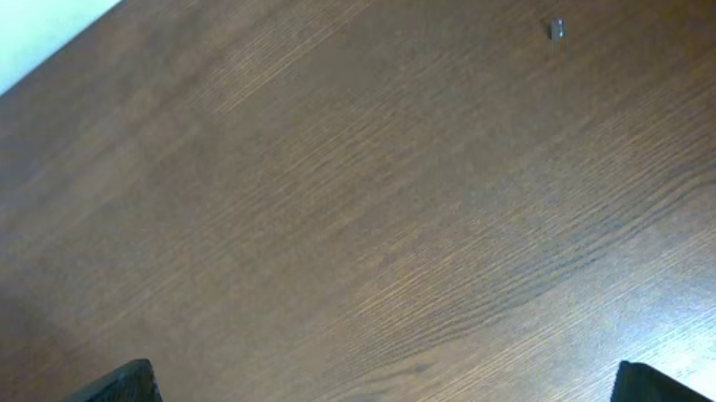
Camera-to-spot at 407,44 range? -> 39.7 cm
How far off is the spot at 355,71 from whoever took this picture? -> 40.5 cm
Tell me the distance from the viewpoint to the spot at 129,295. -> 43.7 cm
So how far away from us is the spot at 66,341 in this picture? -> 44.8 cm
